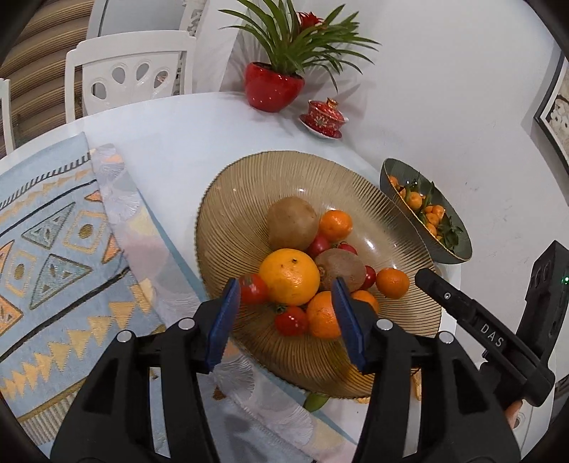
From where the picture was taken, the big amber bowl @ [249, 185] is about 9.0 in away.
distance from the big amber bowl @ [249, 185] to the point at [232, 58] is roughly 19.3 in
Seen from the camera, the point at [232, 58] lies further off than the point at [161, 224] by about 9.7 in.
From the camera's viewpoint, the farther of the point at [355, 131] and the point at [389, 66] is the point at [355, 131].
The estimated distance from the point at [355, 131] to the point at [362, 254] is 15.8 in.
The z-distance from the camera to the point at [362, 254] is 11.4 in.
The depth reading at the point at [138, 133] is 11.4 in.
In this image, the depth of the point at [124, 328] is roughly 5.0 in.
